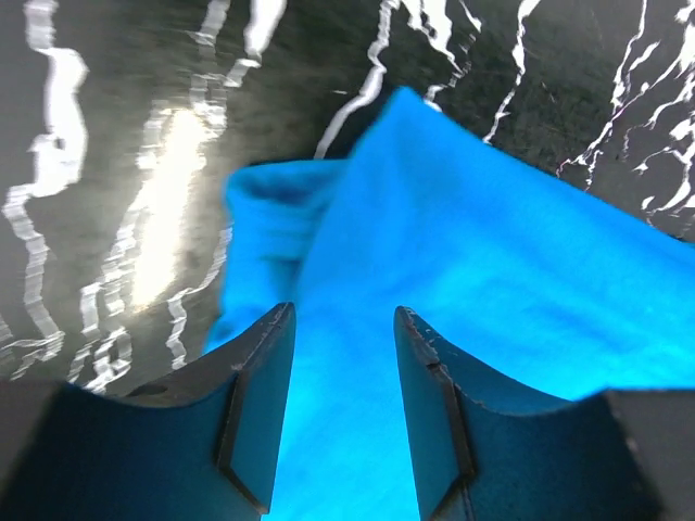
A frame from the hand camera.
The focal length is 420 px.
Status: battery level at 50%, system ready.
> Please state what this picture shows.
The picture shows a bright blue cloth lying on a glossy black surface with white veins, with two dark gripper fingers in the foreground.
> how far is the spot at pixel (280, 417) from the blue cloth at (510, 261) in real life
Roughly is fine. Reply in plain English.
Measured in 3D, the distance from the blue cloth at (510, 261) to the spot at pixel (280, 417) is 10 centimeters.
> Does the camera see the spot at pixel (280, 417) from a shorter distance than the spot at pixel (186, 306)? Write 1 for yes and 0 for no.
1
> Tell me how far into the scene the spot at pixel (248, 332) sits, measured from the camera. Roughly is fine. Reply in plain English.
From where the picture was taken, the spot at pixel (248, 332) is about 11 centimeters away.
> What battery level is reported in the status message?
50%
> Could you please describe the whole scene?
A bright blue piece of fabric, folded over in one place, rests on a dark, marble-patterned surface with irregular white veins. A bright reflection of light appears on the surface at the left. Two dark gripper fingers extend into view from the bottom of the picture, over the fabric.
